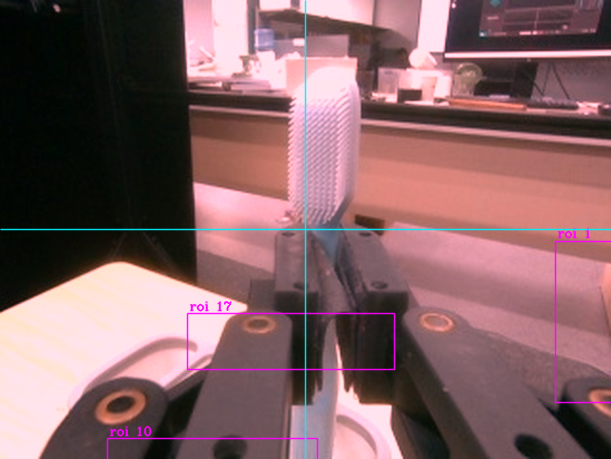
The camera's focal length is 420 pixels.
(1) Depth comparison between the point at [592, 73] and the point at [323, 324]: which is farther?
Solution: The point at [592, 73].
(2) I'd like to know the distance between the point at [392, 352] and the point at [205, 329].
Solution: 374 millimetres.
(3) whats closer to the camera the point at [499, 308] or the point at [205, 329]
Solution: The point at [205, 329].
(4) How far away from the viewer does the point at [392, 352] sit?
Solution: 78 millimetres.
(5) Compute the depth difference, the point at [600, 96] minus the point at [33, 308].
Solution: 1191 millimetres.
